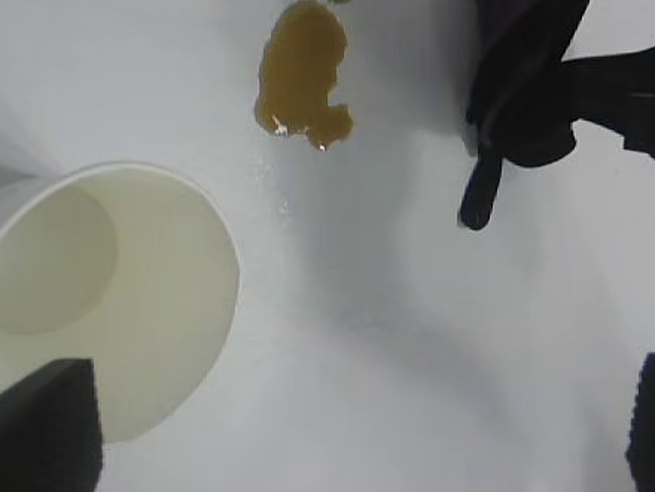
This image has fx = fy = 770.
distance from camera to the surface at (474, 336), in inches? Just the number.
14.6
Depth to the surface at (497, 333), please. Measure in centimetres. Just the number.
38.0
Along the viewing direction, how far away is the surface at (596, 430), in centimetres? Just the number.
44.3
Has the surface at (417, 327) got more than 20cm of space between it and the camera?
Yes.
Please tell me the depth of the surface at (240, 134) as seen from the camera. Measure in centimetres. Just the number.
28.2
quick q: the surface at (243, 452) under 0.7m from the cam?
Yes.
